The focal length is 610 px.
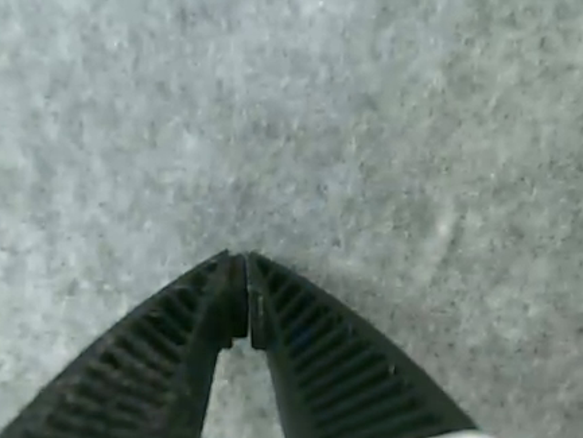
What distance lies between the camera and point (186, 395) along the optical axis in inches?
3.78

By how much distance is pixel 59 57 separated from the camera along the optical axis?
0.111 meters

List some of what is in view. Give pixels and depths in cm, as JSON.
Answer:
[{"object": "bare grey table", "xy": [400, 50], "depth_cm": 12.0}]

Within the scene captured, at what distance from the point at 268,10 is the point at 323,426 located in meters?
0.074

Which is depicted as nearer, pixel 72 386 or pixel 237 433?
pixel 72 386

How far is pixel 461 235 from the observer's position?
13.0 cm

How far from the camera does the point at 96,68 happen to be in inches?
4.43

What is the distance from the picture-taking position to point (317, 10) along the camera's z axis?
0.116 m

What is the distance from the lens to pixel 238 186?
4.77 inches

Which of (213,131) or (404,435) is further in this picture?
(213,131)

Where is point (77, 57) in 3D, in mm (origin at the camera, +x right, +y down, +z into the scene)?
(-40, -30, 112)

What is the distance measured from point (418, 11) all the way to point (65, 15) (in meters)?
0.067

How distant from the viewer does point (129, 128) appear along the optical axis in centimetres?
11.6

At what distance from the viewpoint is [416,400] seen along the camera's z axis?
9.2 centimetres

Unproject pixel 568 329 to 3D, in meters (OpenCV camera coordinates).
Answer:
(0.062, 0.024, 0.138)

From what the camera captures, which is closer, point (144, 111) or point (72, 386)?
point (72, 386)

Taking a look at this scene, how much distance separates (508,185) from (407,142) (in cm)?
2.4

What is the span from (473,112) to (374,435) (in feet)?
0.226
